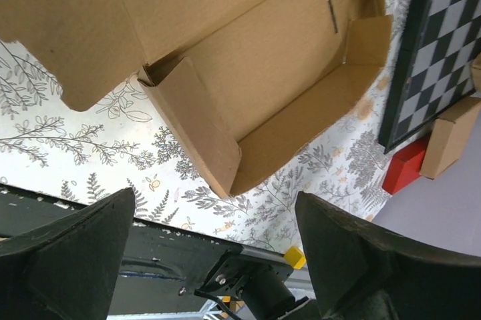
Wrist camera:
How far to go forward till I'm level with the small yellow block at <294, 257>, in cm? 10.4 cm.
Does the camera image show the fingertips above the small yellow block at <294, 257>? Yes.
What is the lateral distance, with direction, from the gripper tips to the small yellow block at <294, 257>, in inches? Right 5.1 in.
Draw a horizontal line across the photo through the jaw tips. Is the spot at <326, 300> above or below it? Below.
